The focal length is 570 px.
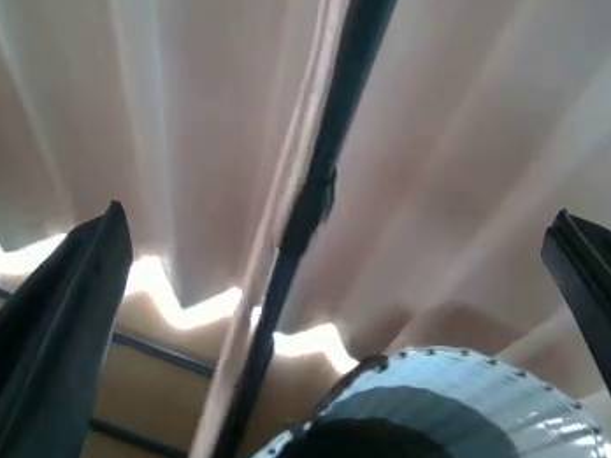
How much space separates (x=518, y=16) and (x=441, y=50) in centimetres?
6.6

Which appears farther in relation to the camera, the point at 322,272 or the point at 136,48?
the point at 322,272

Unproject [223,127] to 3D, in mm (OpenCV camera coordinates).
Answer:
(-88, -109, 620)

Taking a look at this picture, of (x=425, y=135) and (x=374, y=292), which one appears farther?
(x=374, y=292)

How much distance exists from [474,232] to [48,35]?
54.4 cm

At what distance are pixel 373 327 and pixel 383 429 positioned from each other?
20.5 cm

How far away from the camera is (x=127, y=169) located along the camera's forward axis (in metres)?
0.739

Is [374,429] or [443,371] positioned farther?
[374,429]

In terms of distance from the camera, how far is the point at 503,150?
0.602 m

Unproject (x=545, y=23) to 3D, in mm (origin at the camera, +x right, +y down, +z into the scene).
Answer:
(192, -164, 464)

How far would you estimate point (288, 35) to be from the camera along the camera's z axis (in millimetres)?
502

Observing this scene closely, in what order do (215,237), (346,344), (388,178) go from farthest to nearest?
1. (346,344)
2. (215,237)
3. (388,178)

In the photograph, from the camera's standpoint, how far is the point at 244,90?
0.567 metres

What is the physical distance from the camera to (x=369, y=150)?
0.625 m

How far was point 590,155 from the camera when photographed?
0.593 metres

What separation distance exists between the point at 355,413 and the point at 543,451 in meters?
0.276

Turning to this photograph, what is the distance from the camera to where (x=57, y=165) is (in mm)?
736

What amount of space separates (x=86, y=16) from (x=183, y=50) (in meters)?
0.088

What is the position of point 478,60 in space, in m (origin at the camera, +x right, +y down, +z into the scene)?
(0.150, -0.146, 0.503)

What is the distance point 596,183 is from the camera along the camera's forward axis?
0.629 metres

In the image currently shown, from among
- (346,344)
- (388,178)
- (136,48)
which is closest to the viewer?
(136,48)

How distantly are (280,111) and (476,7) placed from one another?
220 millimetres

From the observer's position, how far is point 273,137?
0.634 metres
